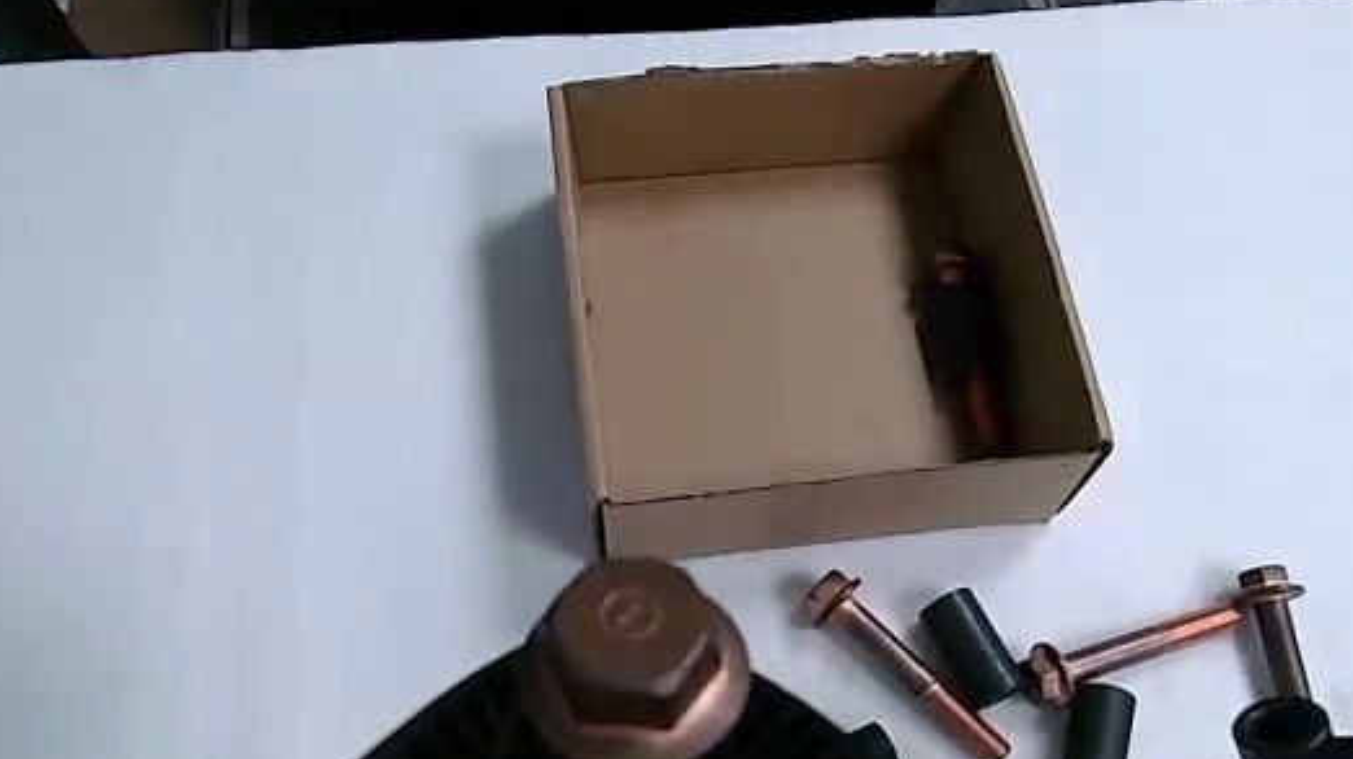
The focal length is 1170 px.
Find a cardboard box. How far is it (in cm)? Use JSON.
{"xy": [817, 493], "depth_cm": 33.0}
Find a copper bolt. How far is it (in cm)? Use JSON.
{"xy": [636, 659], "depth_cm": 10.4}
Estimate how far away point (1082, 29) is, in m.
0.455
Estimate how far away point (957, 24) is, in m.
0.459
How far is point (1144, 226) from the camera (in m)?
0.422
